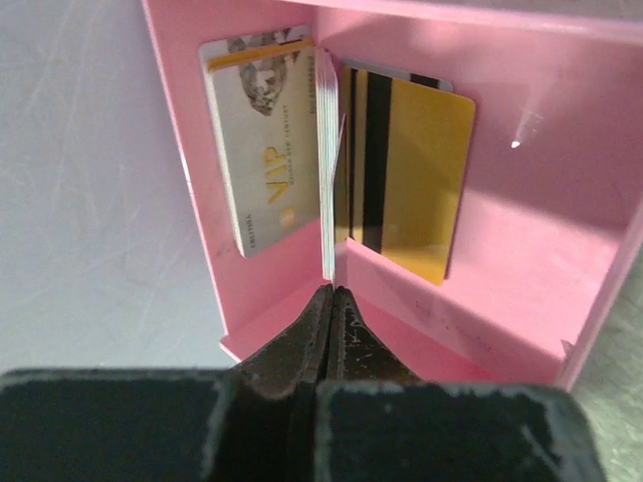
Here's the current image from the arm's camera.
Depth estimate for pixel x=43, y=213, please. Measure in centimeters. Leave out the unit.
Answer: 16.6
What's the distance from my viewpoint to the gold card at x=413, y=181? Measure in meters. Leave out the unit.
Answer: 0.184
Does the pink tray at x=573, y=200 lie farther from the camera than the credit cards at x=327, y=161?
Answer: No
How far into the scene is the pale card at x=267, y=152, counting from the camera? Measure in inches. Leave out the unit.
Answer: 7.4
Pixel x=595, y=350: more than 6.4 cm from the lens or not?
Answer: Yes
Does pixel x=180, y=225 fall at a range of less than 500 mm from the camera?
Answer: Yes
